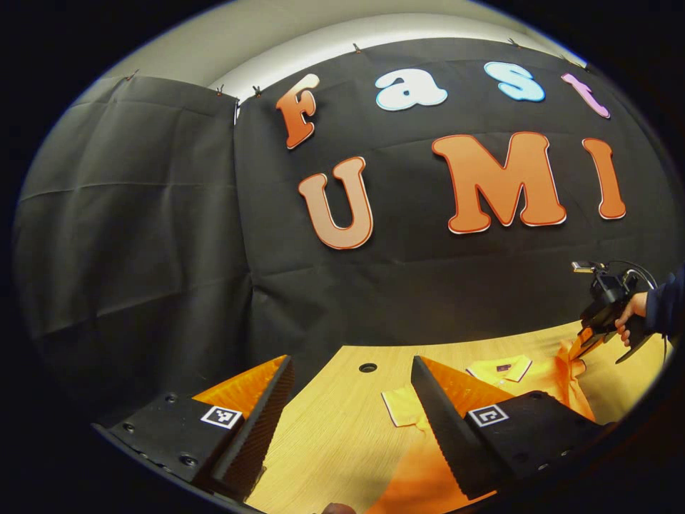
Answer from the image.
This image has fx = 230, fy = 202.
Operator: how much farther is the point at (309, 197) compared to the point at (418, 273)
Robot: Roughly 16.5cm
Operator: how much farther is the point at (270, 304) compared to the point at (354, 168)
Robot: Roughly 18.5cm
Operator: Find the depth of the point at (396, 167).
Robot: Roughly 66.9cm
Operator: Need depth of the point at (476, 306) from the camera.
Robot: Roughly 61.5cm
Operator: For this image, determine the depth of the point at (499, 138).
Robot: Roughly 49.8cm
